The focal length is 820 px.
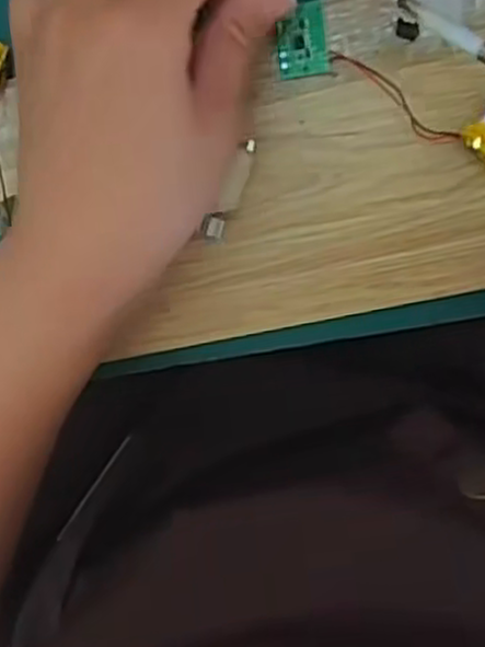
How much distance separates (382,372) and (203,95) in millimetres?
223

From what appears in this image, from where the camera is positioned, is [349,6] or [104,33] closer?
[104,33]

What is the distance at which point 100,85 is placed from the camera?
0.243m

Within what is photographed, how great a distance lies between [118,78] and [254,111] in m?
0.082

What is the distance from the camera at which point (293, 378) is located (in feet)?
1.474

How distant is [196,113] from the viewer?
0.847 feet

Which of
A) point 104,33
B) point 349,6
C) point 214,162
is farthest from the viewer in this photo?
point 349,6

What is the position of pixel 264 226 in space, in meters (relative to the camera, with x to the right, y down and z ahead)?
(0.008, -0.038, 0.318)

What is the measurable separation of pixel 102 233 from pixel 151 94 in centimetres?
4.5

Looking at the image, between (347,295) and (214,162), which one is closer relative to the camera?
(214,162)

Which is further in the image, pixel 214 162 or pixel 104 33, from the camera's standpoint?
pixel 214 162

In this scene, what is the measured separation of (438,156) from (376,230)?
36 mm

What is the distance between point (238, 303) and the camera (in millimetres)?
323

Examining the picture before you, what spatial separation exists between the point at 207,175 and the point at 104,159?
0.116 feet

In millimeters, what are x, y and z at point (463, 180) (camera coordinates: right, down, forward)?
(83, -54, 310)

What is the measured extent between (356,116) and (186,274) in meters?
0.088

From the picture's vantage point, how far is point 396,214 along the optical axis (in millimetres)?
313

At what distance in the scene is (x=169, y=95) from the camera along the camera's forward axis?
24.9 cm

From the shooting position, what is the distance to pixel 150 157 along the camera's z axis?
25.2 centimetres

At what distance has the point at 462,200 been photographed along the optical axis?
311mm

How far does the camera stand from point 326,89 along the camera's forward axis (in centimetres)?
30.8

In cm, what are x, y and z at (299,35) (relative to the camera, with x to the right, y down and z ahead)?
(2.1, -10.8, 30.3)

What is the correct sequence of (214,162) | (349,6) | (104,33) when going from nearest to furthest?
1. (104,33)
2. (214,162)
3. (349,6)
